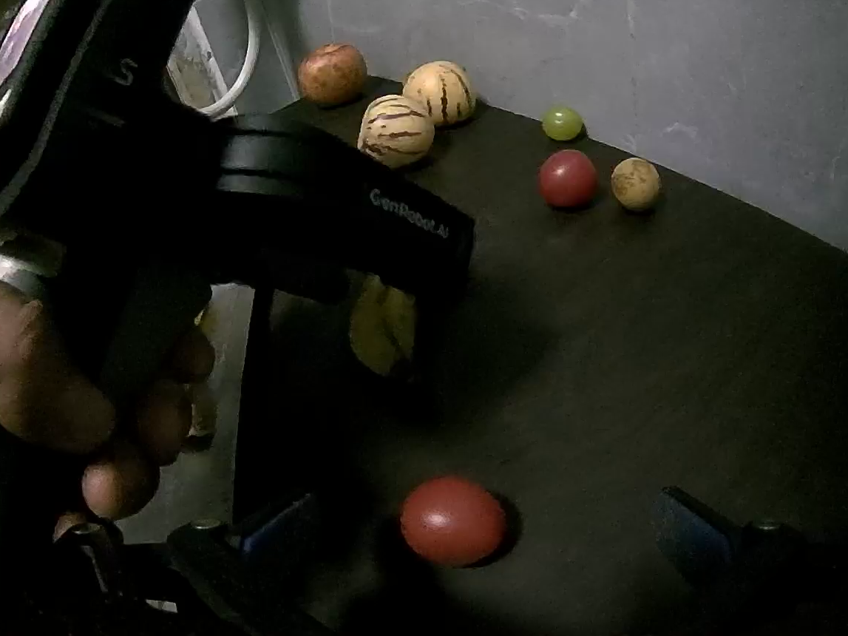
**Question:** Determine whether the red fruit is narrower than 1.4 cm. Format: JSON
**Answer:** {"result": false}

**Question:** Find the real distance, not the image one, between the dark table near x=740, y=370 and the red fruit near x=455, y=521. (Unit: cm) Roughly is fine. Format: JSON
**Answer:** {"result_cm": 13}

